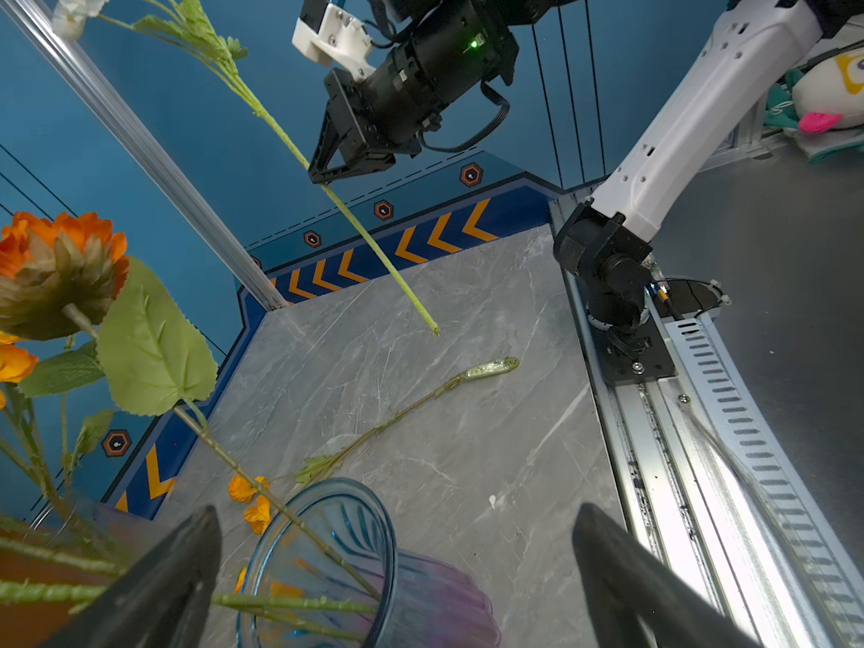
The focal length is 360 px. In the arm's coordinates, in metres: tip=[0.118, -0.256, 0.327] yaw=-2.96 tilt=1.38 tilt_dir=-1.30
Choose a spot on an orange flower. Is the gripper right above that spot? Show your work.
Orange flower: pixel (491, 368)
Spot straight below the gripper: below the picture
Error right in the picture ≈ 0.006 m
Error up in the picture ≈ 0.313 m
Picture right, in the arm's axes = (cos(yaw), sin(yaw)) = (cos(-2.96), sin(-2.96)) = (-0.984, -0.181)
Picture up, in the arm's axes = (-sin(yaw), cos(yaw)) = (0.181, -0.984)
Move = error right · picture right + error up · picture up = 0.006 · (-0.984, -0.181) + 0.313 · (0.181, -0.984) = (0.051, -0.309) m
Target = tip + move = (0.118, -0.256) + (0.051, -0.309) = (0.169, -0.565) m
Distance to move = √(0.051² + (-0.309)²) = 0.313 m
Lined up (within 0.02 m)? 0.313 ≥ 0.02, so no
